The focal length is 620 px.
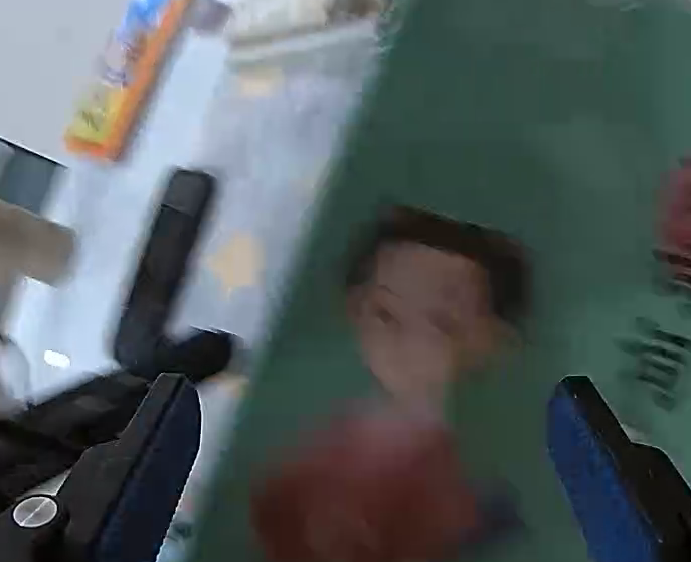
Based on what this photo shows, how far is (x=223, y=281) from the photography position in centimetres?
38.4

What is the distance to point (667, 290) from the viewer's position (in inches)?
7.77

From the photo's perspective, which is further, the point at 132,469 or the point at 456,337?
the point at 456,337

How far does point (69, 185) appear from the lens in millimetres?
683

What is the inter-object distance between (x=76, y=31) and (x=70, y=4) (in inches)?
3.02

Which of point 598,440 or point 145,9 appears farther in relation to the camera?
point 145,9

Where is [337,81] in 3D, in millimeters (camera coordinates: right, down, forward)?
(-5, -119, 359)

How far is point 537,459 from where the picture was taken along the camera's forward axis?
0.21m

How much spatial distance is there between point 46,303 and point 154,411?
59.9cm

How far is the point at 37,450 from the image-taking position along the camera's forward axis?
0.561 feet

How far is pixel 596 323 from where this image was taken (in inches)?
8.40

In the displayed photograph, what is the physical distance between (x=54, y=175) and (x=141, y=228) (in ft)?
4.11

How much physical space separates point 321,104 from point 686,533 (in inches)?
13.06

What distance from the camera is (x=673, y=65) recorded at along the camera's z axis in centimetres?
21.3

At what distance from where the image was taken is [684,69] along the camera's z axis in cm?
20.9

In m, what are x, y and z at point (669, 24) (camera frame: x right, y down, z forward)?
(0.135, -0.104, 0.217)

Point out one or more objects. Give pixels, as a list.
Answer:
- thin green book (564,157)
